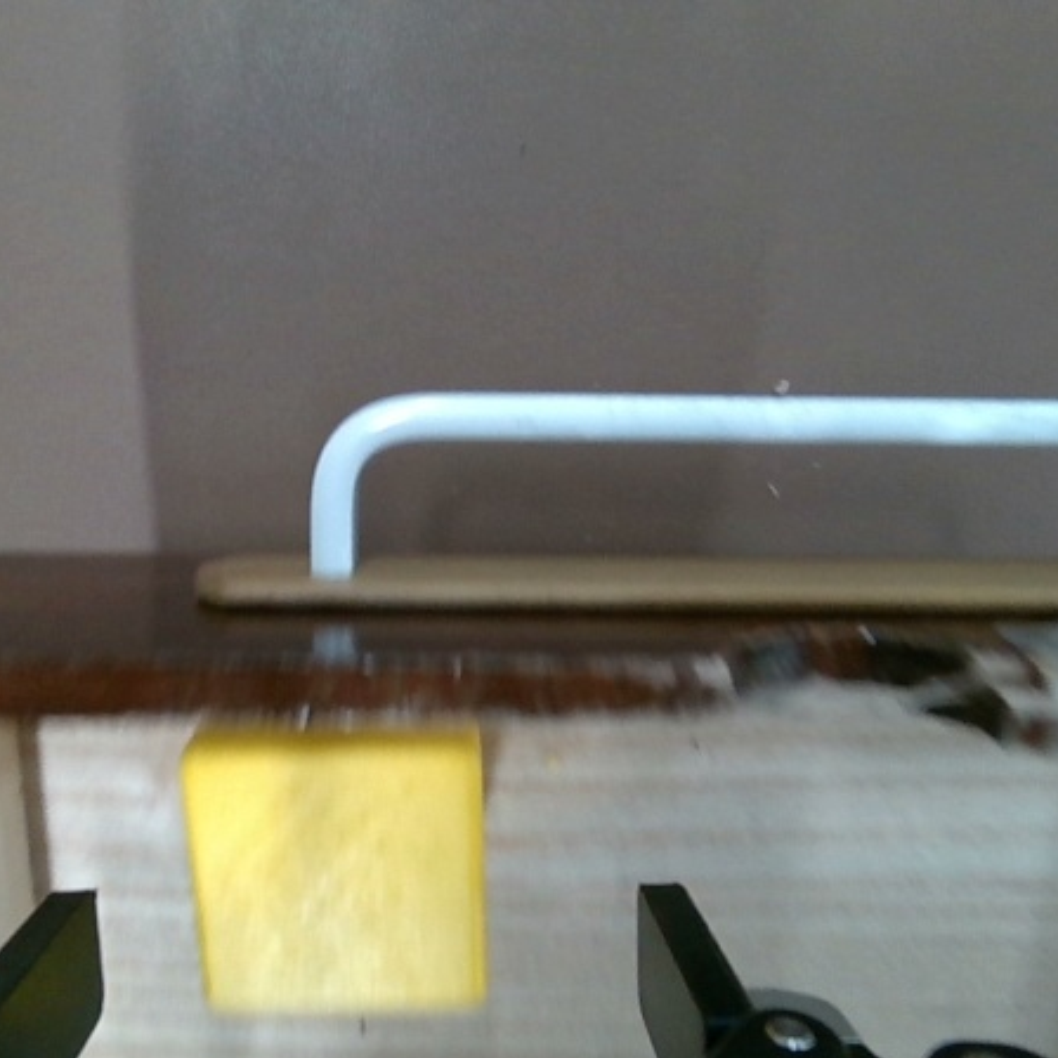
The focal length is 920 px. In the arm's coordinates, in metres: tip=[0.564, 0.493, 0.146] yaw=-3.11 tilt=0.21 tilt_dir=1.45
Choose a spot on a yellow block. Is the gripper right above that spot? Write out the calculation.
Yellow block: pixel (334, 839)
Going straight down, the gripper lands at: (370, 903)
Offset right in the image ~ -0.005 m
Offset up in the image ~ 0.017 m
Image right, in the arm's axes = (cos(yaw), sin(yaw)) = (cos(-3.11), sin(-3.11)) = (-1.000, -0.032)
Image up, in the arm's axes = (-sin(yaw), cos(yaw)) = (0.032, -1.000)
Move = offset right * image right + offset up * image up = -0.005 * (-1.000, -0.032) + 0.017 * (0.032, -1.000) = (0.006, -0.017) m
Goal = tip + move = (0.564, 0.493) + (0.006, -0.017) = (0.570, 0.476) m
Distance to move = sqrt(0.006**2 + (-0.017)**2) = 0.018 m
Lined up (within 0.02 m)? 0.018 < 0.02, so yes
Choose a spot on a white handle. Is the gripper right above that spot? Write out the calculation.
White handle: pixel (407, 419)
Going straight down, the gripper lands at: (370, 903)
Offset right in the image ~ 0.008 m
Offset up in the image ~ 0.085 m
Image right, in the arm's axes = (cos(yaw), sin(yaw)) = (cos(-3.11), sin(-3.11)) = (-1.000, -0.032)
Image up, in the arm's axes = (-sin(yaw), cos(yaw)) = (0.032, -1.000)
Move = offset right * image right + offset up * image up = 0.008 * (-1.000, -0.032) + 0.085 * (0.032, -1.000) = (-0.005, -0.085) m
Goal = tip + move = (0.564, 0.493) + (-0.005, -0.085) = (0.559, 0.408) m
Distance to move = sqrt((-0.005)**2 + (-0.085)**2) = 0.085 m
Lined up (within 0.02 m)? 0.085 >= 0.02, so no
